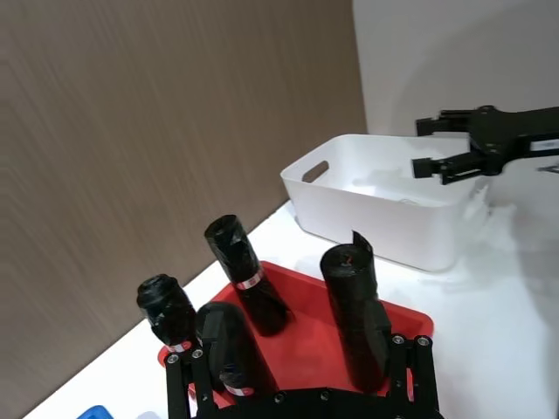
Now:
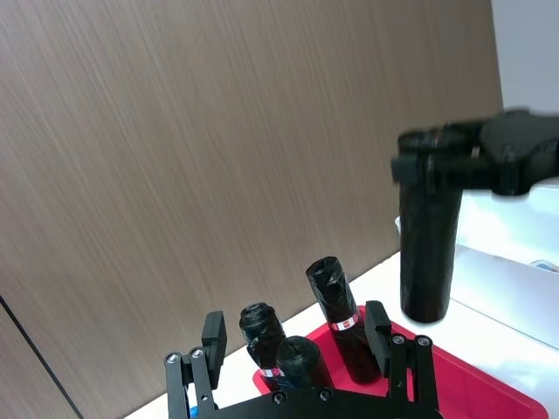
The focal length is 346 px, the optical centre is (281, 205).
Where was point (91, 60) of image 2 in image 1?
out of view
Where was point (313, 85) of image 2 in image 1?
[186, 27]
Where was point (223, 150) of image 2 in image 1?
[82, 101]
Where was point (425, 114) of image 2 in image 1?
[300, 67]
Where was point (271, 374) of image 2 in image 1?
[181, 348]
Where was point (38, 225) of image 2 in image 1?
out of view
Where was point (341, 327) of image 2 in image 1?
[247, 286]
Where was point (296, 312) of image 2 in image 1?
[189, 279]
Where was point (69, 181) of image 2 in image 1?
out of view
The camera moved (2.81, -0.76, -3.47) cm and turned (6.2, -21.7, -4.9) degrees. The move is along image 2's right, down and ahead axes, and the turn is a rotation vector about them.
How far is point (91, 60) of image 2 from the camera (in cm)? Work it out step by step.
Same point in image 1: out of view, so can't triangulate
Estimated depth: about 44.4 cm
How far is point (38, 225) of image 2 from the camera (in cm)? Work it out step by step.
Same point in image 1: out of view, so can't triangulate
Estimated depth: about 44.1 cm
